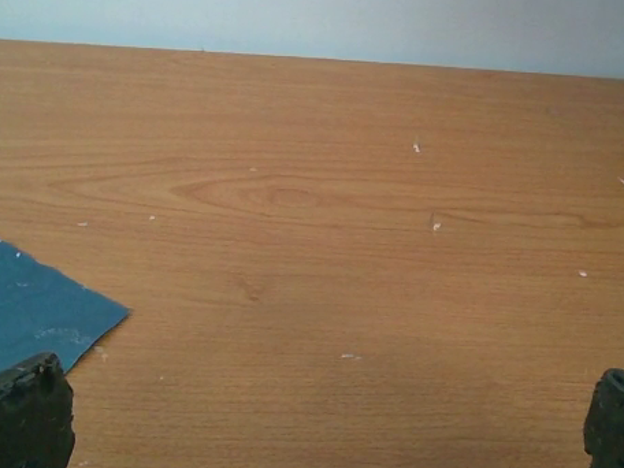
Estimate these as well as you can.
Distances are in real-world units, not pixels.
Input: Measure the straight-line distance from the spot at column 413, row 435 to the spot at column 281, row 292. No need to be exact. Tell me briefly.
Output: They're about 9 centimetres apart.
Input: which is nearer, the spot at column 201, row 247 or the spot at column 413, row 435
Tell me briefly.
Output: That would be the spot at column 413, row 435.
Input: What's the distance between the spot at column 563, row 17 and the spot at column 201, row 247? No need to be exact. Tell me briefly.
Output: Straight line: 35 centimetres.
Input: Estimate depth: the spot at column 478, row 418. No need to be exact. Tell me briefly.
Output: Close to 21 centimetres.
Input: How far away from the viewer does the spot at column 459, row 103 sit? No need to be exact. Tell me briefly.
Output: About 40 centimetres from the camera.
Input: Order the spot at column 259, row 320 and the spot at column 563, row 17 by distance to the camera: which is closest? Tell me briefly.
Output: The spot at column 259, row 320.
